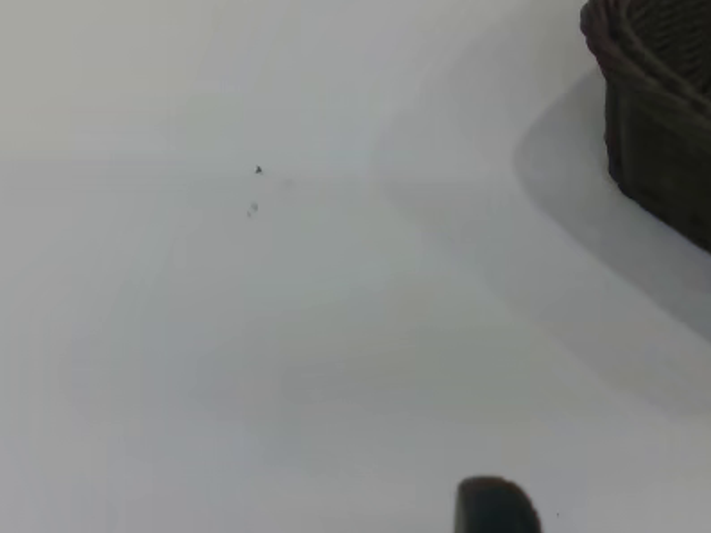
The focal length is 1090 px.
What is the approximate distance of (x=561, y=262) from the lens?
19.13 inches

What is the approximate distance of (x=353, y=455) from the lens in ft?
1.45

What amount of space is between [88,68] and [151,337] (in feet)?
0.50

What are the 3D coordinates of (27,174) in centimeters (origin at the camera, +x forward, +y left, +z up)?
(51.0, 15.3, 4.3)

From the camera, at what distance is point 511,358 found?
0.46 metres

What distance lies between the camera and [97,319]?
1.551 feet

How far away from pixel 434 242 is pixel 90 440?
172mm

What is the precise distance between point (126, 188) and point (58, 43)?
95 mm

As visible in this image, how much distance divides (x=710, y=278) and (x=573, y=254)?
0.06 meters

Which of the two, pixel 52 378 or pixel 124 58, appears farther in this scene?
pixel 124 58

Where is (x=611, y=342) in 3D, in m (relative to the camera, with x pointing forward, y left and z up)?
(0.467, -0.108, -0.032)

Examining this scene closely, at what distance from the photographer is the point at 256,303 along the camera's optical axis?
47.6 centimetres

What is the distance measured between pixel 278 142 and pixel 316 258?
0.07 meters

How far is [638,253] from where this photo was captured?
1.600 ft

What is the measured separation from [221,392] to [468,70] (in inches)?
7.93

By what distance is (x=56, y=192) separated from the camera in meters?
0.51

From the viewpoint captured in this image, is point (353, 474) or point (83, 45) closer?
point (353, 474)

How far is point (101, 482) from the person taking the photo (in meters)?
0.44

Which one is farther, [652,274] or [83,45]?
[83,45]

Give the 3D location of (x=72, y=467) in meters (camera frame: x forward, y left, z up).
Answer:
(0.440, 0.115, -0.082)

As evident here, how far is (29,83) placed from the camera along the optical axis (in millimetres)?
535
